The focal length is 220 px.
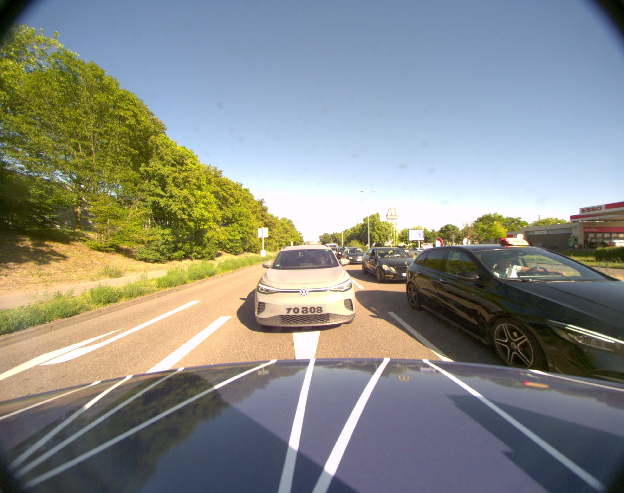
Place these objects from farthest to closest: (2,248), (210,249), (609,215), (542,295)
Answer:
1. (609,215)
2. (210,249)
3. (2,248)
4. (542,295)

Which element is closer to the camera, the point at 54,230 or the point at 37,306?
the point at 37,306

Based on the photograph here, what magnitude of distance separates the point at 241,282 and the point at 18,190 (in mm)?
9971

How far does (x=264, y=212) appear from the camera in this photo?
45.3 m

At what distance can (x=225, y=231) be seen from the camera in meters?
23.2

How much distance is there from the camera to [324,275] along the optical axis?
4530 mm

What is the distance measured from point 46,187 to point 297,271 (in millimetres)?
14851

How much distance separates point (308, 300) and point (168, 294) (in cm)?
711

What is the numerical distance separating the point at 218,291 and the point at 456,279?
8192 millimetres

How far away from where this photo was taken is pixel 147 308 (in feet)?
22.1

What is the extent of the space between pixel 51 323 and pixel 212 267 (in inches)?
384

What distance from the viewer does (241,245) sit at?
99.4 ft

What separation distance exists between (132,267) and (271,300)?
13.6m

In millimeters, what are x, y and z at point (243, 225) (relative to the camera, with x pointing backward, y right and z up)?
(-29773, -9509, 3183)

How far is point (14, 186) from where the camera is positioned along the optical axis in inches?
361

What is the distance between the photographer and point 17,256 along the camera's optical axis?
30.6 feet

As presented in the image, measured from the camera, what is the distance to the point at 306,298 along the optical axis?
3594 mm

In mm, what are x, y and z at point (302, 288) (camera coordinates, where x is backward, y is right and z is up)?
(-3854, -179, -685)

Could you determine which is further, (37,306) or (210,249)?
(210,249)

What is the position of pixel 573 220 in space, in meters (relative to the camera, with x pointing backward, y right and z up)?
(-35.04, 41.55, 4.48)

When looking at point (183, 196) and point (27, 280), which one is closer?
point (27, 280)

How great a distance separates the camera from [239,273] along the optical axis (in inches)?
617

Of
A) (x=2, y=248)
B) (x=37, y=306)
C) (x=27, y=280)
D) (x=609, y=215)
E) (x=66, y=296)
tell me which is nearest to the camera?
(x=37, y=306)
